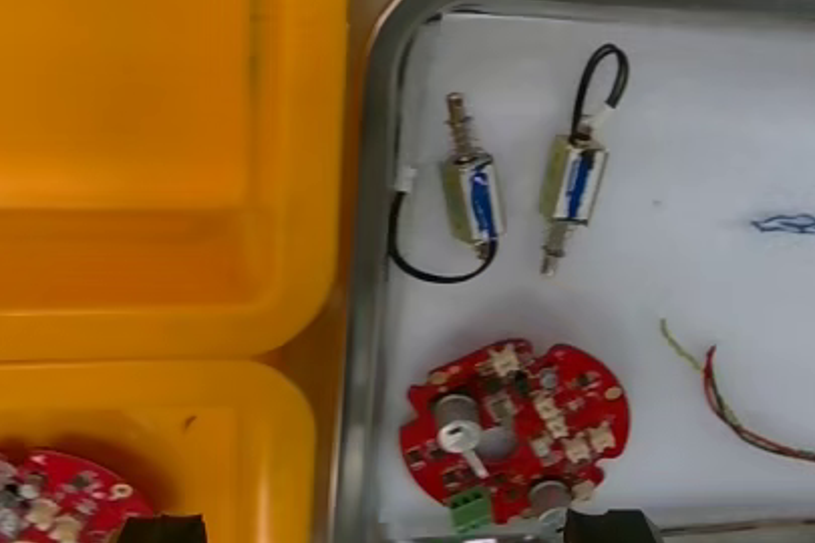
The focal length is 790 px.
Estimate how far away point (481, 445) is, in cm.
31.5
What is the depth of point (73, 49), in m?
0.251
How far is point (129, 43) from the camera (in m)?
0.254
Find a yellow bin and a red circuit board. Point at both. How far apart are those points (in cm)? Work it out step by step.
Yellow bin: at (137, 89), depth ≈ 25.9 cm
Red circuit board: at (562, 415), depth ≈ 30.6 cm
Gap in the image plane ≈ 19.3 cm
Depth gap = 30.6 − 25.9 = 4.7 cm
Distance = √(gap in the image plane² + depth gap²) = √(19.3² + 4.7²) = 19.9 cm
